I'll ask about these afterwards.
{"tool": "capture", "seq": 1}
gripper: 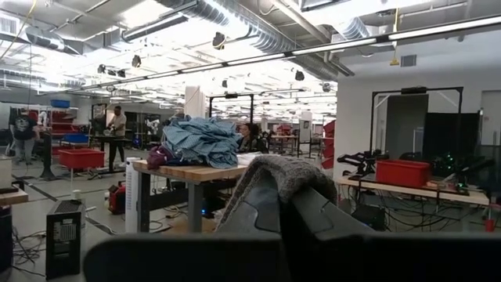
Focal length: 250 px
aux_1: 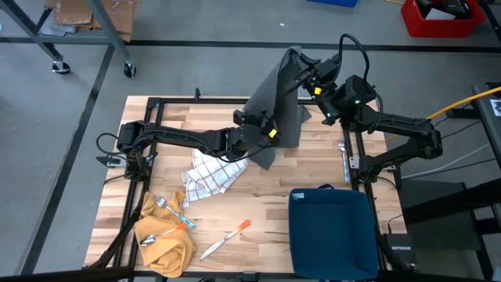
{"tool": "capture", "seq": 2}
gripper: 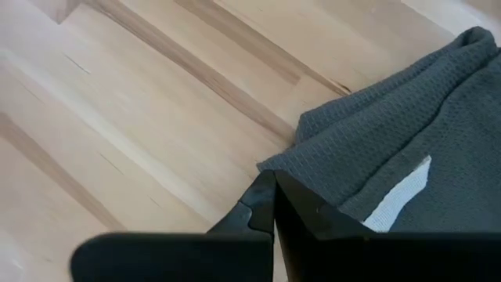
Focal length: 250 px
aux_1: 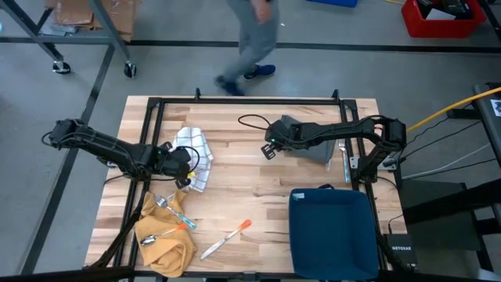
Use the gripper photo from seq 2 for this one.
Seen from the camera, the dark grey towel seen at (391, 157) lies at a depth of 0.15 m.
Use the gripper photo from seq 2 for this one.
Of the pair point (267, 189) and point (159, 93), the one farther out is point (159, 93).
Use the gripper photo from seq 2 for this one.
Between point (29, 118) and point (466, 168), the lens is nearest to point (466, 168).
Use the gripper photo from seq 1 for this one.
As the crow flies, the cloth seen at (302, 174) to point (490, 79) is 6.44 m.
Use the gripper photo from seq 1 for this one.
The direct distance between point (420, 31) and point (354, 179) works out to 1.85 m.
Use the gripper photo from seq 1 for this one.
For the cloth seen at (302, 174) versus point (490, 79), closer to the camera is the cloth seen at (302, 174).
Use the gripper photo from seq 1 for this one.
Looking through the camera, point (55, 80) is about 5.48 m away.
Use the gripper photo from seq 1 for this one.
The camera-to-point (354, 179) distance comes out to 2.71 m.
